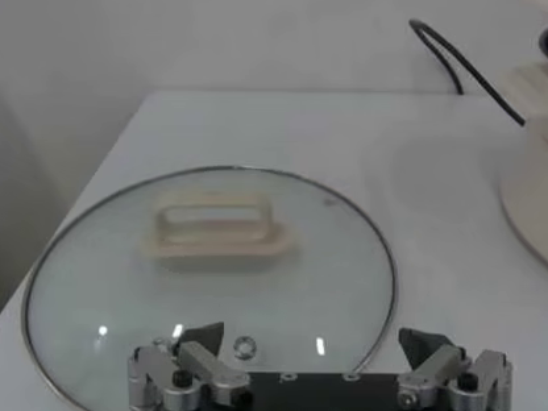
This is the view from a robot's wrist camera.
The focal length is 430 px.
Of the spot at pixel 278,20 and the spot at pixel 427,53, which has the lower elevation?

The spot at pixel 427,53

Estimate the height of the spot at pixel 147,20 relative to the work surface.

3.6 inches

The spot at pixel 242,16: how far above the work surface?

3.9 inches

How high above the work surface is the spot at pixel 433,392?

5.2 inches

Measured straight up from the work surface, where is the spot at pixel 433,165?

0.0 inches

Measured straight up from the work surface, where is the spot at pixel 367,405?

5.2 inches

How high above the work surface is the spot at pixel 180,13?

4.0 inches

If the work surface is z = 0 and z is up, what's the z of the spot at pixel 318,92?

0.0 inches

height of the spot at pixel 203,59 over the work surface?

1.7 inches

